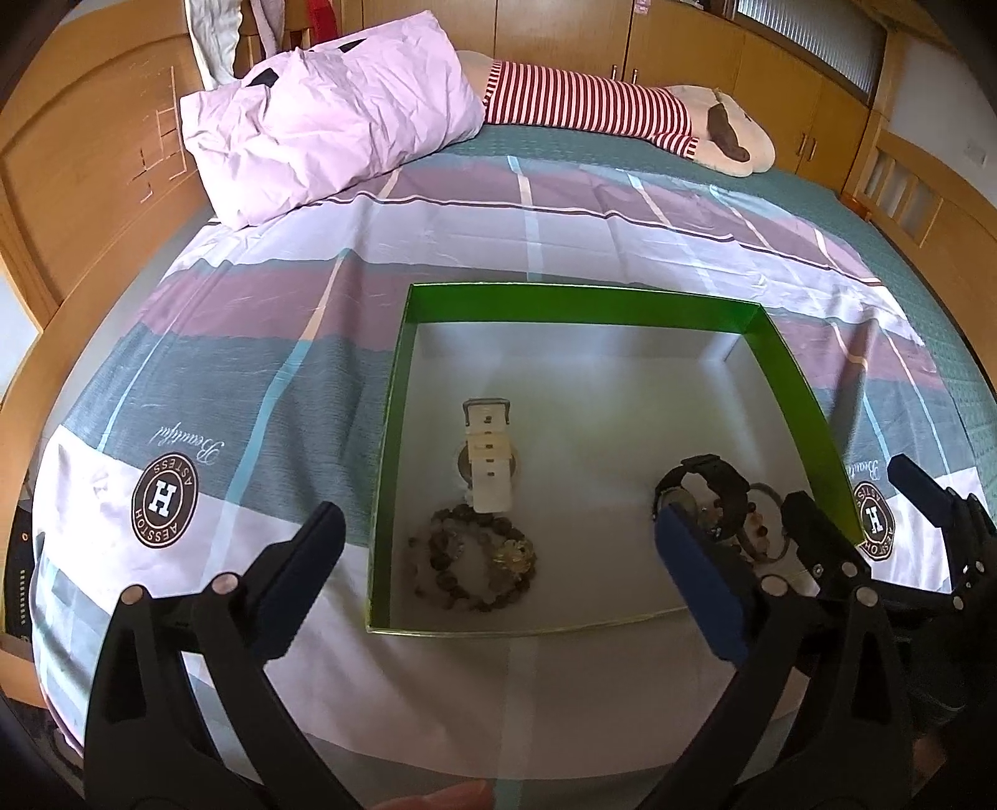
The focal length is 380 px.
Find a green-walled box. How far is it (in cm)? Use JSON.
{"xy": [580, 303], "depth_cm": 25.6}
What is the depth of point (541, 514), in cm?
22.7
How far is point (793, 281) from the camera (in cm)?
41.9
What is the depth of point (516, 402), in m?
0.274
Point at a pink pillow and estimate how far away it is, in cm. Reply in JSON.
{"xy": [331, 119], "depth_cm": 41.2}
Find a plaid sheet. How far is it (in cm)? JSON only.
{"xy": [262, 349], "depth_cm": 29.5}
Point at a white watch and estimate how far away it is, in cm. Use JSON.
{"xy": [490, 465], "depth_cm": 18.5}
